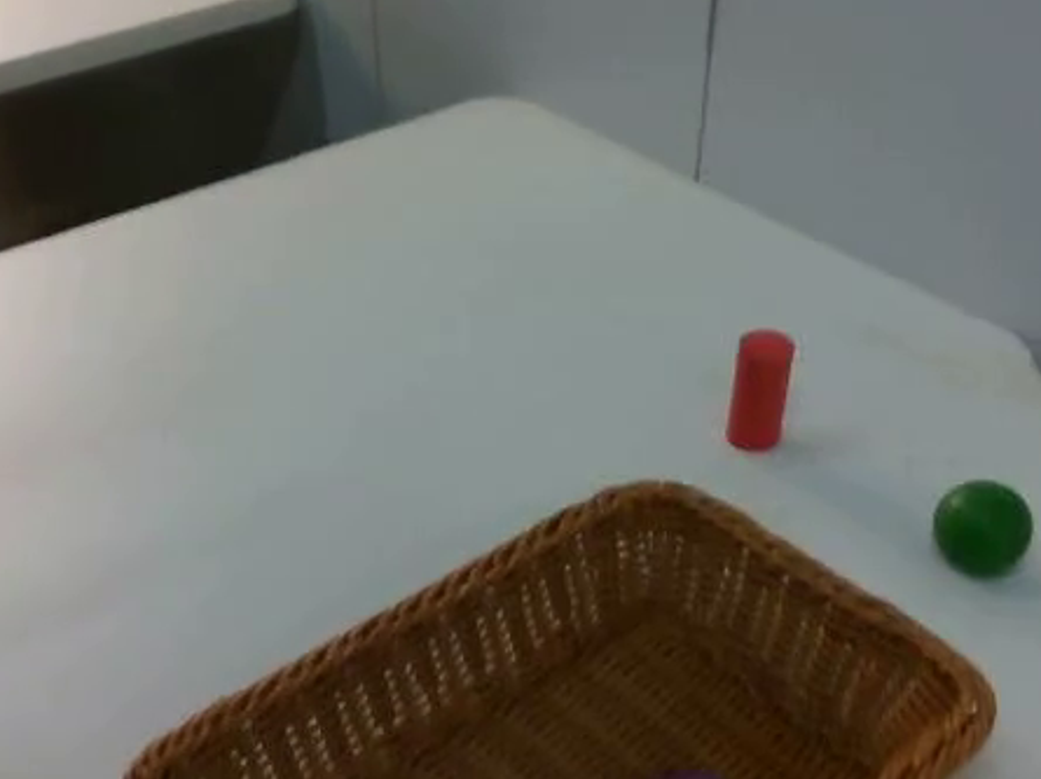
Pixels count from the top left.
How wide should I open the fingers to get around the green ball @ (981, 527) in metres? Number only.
0.044
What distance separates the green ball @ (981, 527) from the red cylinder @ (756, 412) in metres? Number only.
0.139
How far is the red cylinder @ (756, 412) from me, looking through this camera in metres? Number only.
0.761
